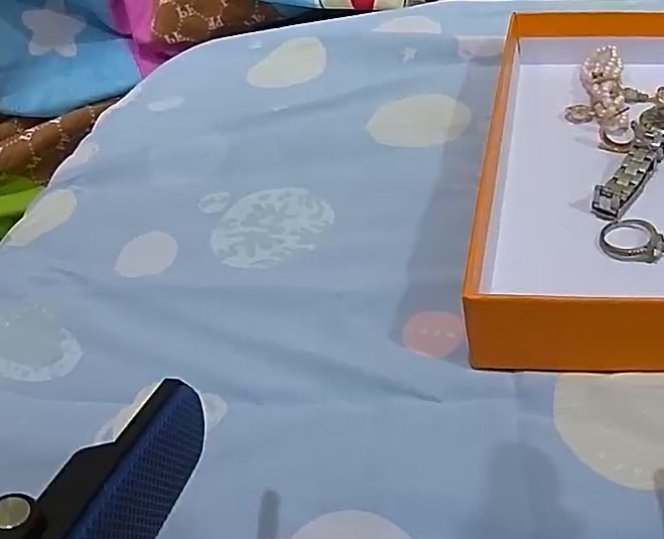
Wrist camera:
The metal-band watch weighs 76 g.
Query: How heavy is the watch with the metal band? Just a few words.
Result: 76 g
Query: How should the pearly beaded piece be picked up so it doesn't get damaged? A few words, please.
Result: Gently, without pulling the beads
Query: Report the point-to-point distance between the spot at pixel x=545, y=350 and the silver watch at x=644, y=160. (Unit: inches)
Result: Roughly 4.1 inches.
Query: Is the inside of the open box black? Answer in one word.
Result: No
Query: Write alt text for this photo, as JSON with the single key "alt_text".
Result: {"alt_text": "An open box of jewelry on a light blue patterned cloth, with part of a gripper at the lower left."}
